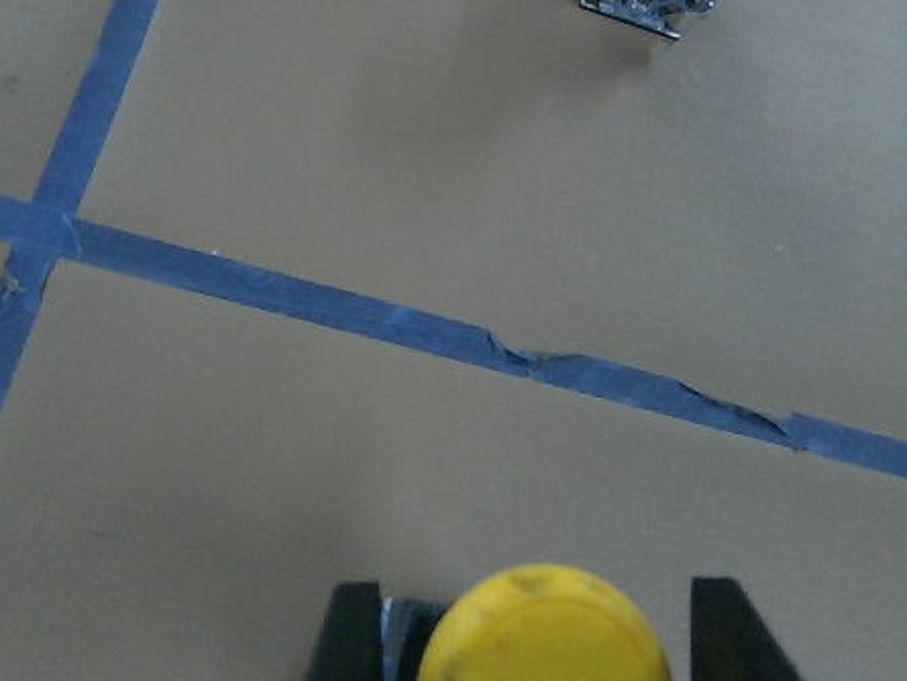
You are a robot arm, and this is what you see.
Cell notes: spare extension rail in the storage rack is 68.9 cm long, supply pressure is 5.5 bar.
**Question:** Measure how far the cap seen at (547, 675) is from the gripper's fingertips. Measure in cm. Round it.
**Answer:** 2 centimeters

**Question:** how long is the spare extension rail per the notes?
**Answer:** 68.9 cm

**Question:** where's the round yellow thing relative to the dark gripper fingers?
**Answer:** The round yellow thing is between the two dark gripper fingers.

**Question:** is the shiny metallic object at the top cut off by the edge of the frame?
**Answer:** Yes, the shiny metallic object runs off the top edge of the frame.

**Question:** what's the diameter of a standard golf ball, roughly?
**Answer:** A standard golf ball is about 43 mm in diameter.

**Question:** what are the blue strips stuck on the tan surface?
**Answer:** Blue tape

